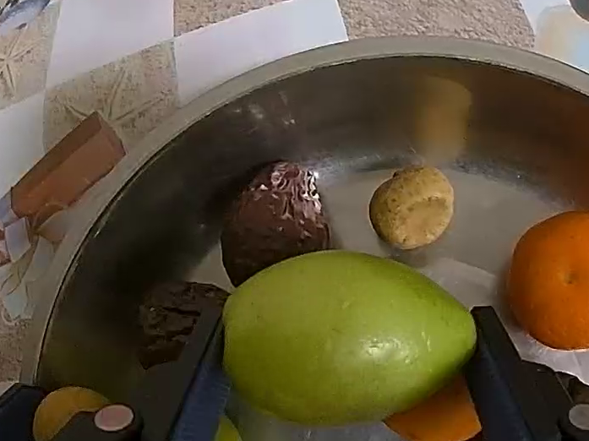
**If the steel bowl at (x=531, y=137) were slid straight up to the top edge of the photo, would it still be in the left half?**
no

**To drag the steel bowl at (x=531, y=137) toward the middle of the image, which side of it do you hold, right or left?**
left

